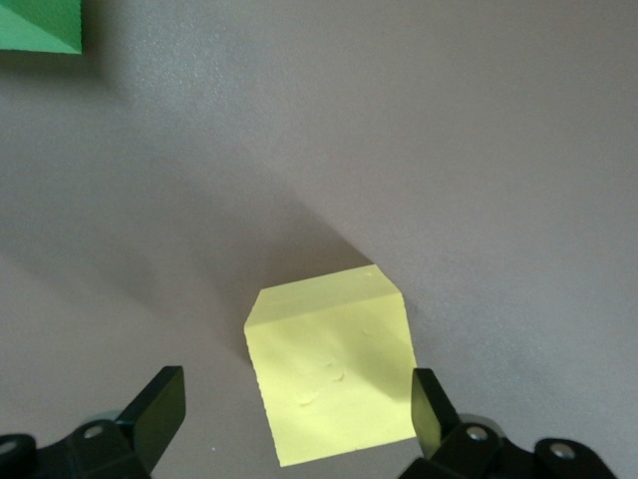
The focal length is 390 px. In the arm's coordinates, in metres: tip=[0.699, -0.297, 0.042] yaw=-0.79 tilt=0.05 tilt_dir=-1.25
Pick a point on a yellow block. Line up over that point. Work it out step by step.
Yellow block: pixel (334, 374)
Spot straight below the gripper: (297, 389)
Error right in the image ≈ 0.015 m
Error up in the image ≈ 0.012 m
Image right, in the arm's axes = (cos(yaw), sin(yaw)) = (cos(-0.79), sin(-0.79)) = (0.704, -0.710)
Image up, in the arm's axes = (-sin(yaw), cos(yaw)) = (0.710, 0.704)
Move = error right * image right + error up * image up = 0.015 * (0.704, -0.710) + 0.012 * (0.710, 0.704) = (0.019, -0.002) m
New position = tip + move = (0.699, -0.297) + (0.019, -0.002) = (0.718, -0.299) m
Length of the move = sqrt(0.019^2 + (-0.002)^2) = 0.019 m
Lined up already (within 0.02 m)? 0.019 < 0.02, so yes
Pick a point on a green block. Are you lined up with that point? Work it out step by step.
Green block: pixel (40, 26)
Spot straight below the gripper: (297, 389)
Error right in the image ≈ -0.104 m
Error up in the image ≈ 0.154 m
Image right, in the arm's axes = (cos(yaw), sin(yaw)) = (cos(-0.79), sin(-0.79)) = (0.704, -0.710)
Image up, in the arm's axes = (-sin(yaw), cos(yaw)) = (0.710, 0.704)
Move = error right * image right + error up * image up = -0.104 * (0.704, -0.710) + 0.154 * (0.710, 0.704) = (0.036, 0.182) m
New position = tip + move = (0.699, -0.297) + (0.036, 0.182) = (0.735, -0.115) m
Length of the move = sqrt(0.036^2 + 0.182^2) = 0.186 m
Lined up (within 0.02 m)? 0.186 >= 0.02, so no
